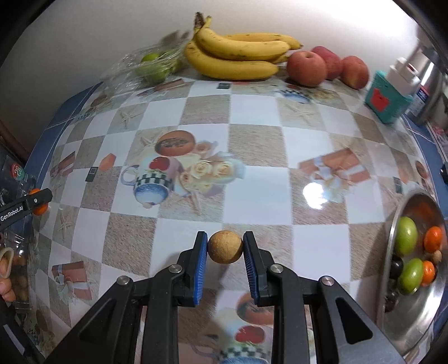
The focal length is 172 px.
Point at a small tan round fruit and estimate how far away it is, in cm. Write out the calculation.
Pixel: (225, 250)
Edge pixels: (225, 229), (225, 264)
Apparent size = 264 − 229 = 35 px
Actual size ≈ 2.4 cm
Distance = focal length × actual size ÷ apparent size = 172 × 2.4 ÷ 35 = 11.8 cm
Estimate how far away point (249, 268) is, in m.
0.089
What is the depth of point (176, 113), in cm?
21.9
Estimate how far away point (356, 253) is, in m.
0.131
